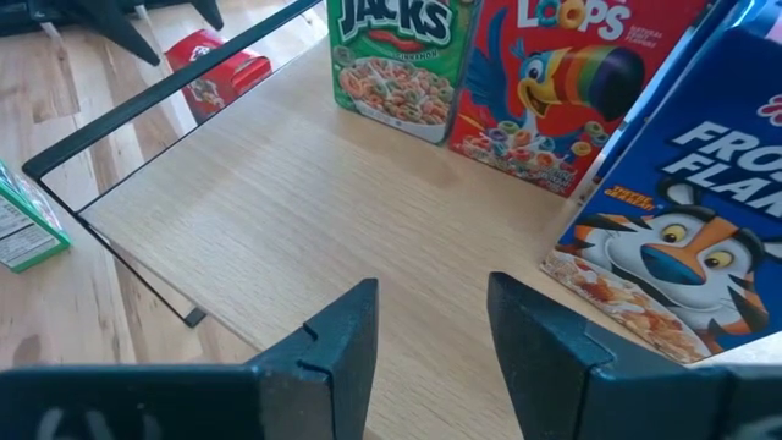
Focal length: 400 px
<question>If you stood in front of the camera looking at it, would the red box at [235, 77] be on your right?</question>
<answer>Yes</answer>
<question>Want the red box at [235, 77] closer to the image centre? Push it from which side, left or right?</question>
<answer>Left</answer>
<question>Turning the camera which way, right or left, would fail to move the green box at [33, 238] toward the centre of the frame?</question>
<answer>Right</answer>
